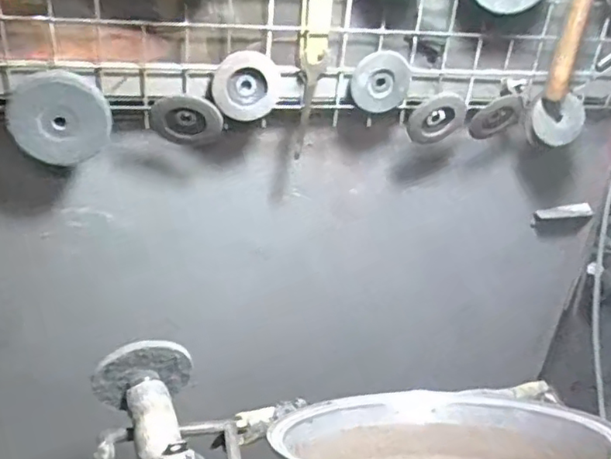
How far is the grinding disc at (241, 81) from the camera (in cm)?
83.3
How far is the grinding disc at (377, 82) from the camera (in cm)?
87.9
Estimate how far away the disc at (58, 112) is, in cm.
77.3
